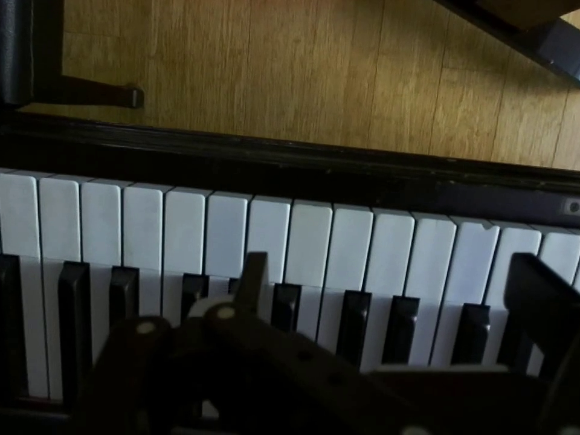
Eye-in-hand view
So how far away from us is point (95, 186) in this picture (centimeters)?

~24.9 centimetres

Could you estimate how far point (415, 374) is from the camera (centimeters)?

~9.5 centimetres

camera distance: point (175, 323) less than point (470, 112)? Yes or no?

yes

